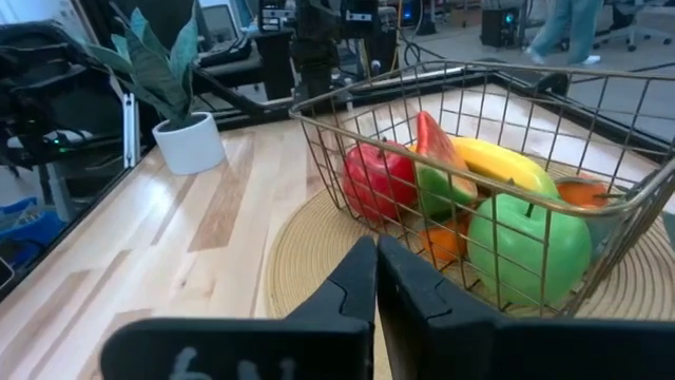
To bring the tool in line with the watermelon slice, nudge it right.
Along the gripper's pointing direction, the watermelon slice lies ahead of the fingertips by 0.20 meters.
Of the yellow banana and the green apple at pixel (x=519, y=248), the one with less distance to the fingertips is the green apple.
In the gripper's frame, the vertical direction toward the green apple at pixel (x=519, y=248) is down.
